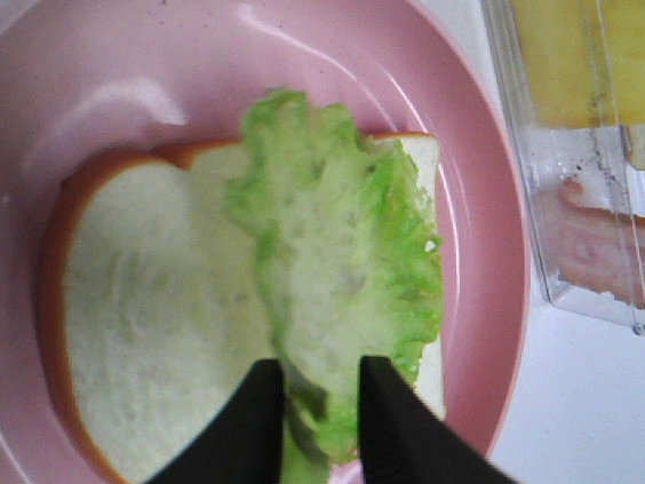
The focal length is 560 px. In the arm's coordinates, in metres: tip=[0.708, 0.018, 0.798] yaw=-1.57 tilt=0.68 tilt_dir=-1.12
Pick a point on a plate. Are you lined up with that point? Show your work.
Plate: pixel (64, 80)
Spot straight below the gripper: (232, 357)
Offset right in the image ≈ -0.035 m
Offset up in the image ≈ 0.071 m
Image right, in the arm's axes = (cos(yaw), sin(yaw)) = (cos(-1.57), sin(-1.57)) = (0.001, -1.000)
Image up, in the arm's axes = (-sin(yaw), cos(yaw)) = (1.000, 0.001)
Move = offset right * image right + offset up * image up = -0.035 * (0.001, -1.000) + 0.071 * (1.000, 0.001) = (0.071, 0.035) m
Target = tip + move = (0.708, 0.018) + (0.071, 0.035) = (0.779, 0.053) m
Length of the move = sqrt(0.071^2 + 0.035^2) = 0.079 m
Lined up (within 0.02 m)? 0.079 >= 0.02, so no
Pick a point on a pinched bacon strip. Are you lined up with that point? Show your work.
Pinched bacon strip: pixel (588, 243)
Spot straight below the gripper: (232, 357)
Offset right in the image ≈ 0.187 m
Offset up in the image ≈ 0.025 m
Image right, in the arm's axes = (cos(yaw), sin(yaw)) = (cos(-1.57), sin(-1.57)) = (0.001, -1.000)
Image up, in the arm's axes = (-sin(yaw), cos(yaw)) = (1.000, 0.001)
Move = offset right * image right + offset up * image up = 0.187 * (0.001, -1.000) + 0.025 * (1.000, 0.001) = (0.025, -0.187) m
Target = tip + move = (0.708, 0.018) + (0.025, -0.187) = (0.733, -0.169) m
Length of the move = sqrt(0.025^2 + (-0.187)^2) = 0.189 m
Lined up (within 0.02 m)? 0.189 >= 0.02, so no
